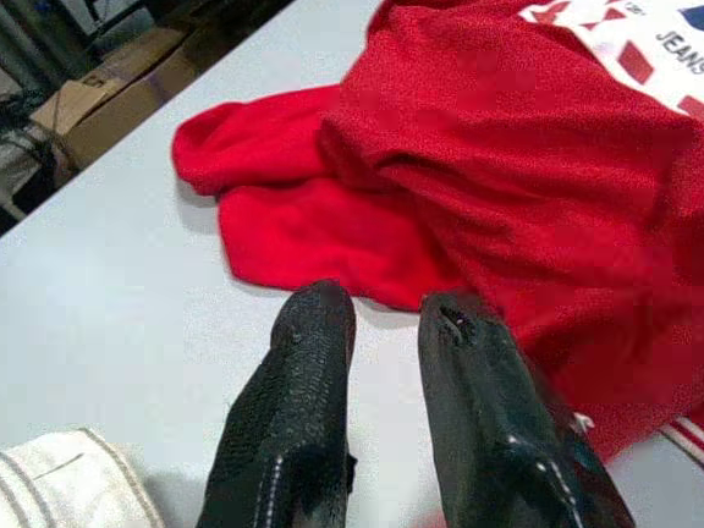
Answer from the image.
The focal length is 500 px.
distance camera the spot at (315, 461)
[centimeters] 5.9 centimeters
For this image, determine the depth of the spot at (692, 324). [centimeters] 18.5 centimeters
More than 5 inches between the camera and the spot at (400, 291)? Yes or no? yes
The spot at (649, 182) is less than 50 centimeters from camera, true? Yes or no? yes
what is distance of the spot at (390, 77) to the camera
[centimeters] 37.0 centimeters
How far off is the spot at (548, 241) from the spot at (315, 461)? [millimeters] 185 millimeters
